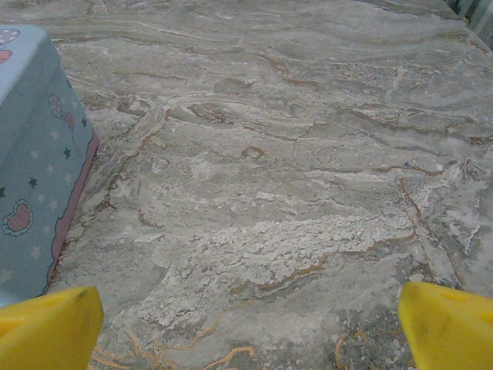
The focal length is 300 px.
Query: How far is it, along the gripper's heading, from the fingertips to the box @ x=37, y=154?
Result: 6.7 cm
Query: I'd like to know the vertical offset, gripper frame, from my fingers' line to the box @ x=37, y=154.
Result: Up by 2.4 cm
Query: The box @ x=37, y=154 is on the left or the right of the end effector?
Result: Left
